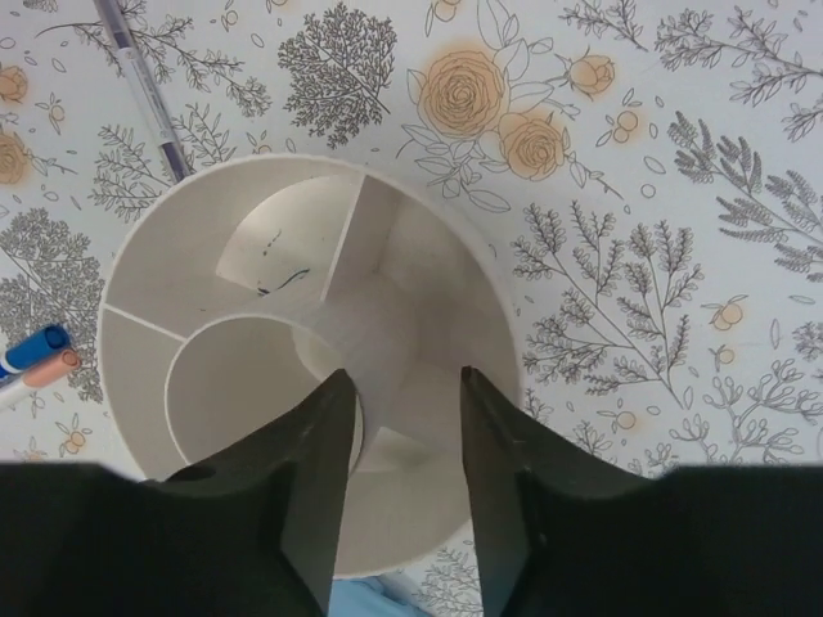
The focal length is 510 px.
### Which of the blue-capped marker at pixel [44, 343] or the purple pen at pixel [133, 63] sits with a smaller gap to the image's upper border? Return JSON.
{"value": "the purple pen"}

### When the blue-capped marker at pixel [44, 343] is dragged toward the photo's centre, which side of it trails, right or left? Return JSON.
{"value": "left"}

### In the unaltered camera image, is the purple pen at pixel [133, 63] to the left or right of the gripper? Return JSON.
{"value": "left"}

